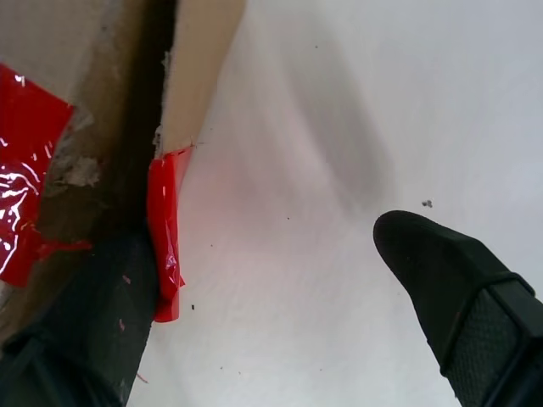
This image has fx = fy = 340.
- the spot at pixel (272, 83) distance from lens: 4.9 inches
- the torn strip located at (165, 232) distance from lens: 3.0 inches
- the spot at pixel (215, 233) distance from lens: 5.4 inches
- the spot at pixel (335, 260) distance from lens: 5.1 inches
